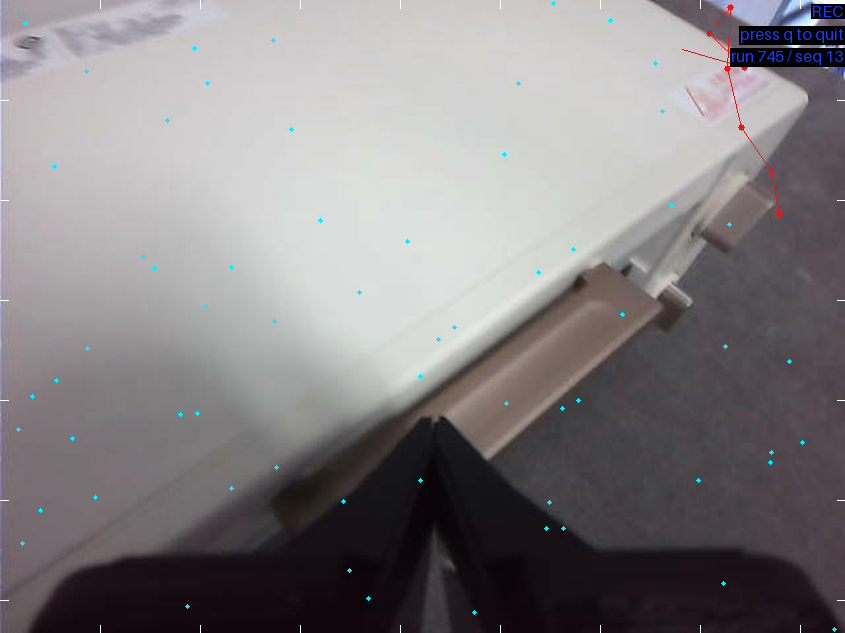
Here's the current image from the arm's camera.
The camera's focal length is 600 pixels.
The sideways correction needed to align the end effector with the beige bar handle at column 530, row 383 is 3cm to the right.
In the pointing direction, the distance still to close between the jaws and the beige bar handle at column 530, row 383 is 5cm.
